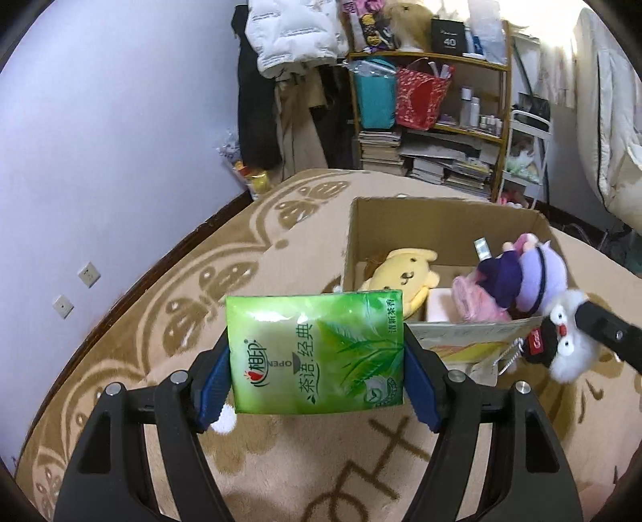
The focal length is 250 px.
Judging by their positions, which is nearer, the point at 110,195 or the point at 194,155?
the point at 110,195

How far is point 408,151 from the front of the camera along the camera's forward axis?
101.3 centimetres

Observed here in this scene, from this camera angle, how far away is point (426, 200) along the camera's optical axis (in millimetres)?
244

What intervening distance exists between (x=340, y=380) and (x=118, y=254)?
118.4cm

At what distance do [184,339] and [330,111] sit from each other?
3.910ft

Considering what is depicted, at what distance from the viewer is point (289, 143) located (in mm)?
1089

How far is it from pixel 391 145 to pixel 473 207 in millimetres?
916

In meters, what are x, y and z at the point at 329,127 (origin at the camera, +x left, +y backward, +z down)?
(-0.059, -1.124, -0.680)

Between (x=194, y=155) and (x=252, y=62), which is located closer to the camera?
(x=252, y=62)

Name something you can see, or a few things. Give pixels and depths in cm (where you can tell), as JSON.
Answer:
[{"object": "green tissue pack", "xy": [317, 353], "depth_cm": 9.2}, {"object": "carpet", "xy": [161, 321], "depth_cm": 33.1}, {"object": "lilac doll", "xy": [538, 277]}, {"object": "yellow plush", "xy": [405, 271], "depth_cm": 25.9}, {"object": "wall", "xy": [100, 161]}, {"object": "cardboard box", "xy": [401, 225], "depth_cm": 27.6}]

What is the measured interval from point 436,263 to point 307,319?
27.4 centimetres

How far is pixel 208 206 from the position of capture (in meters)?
1.186

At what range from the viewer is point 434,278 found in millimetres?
257

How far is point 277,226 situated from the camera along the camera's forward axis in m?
0.465

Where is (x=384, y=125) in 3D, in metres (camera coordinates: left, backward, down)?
(-0.295, -0.940, -0.597)

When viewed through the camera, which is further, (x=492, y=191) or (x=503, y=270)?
(x=492, y=191)

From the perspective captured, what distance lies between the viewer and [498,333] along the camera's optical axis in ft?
0.517

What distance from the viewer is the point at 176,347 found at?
29.6cm
